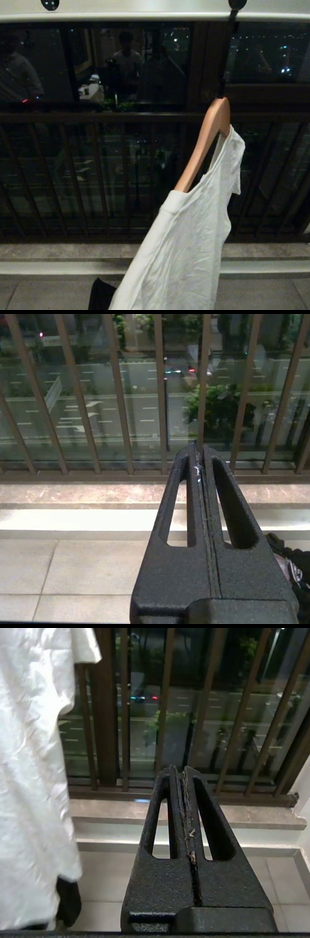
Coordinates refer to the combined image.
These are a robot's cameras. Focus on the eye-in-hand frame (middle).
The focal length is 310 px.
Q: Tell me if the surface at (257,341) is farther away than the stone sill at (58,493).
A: nope
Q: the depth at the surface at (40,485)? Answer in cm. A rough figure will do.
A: Maybe 120 cm.
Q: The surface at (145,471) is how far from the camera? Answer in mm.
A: 1157 mm.
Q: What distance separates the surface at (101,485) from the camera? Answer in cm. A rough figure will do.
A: The depth is 118 cm.
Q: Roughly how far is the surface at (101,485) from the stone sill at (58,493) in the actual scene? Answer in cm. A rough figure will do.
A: Straight line: 16 cm.
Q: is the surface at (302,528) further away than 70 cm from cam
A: yep
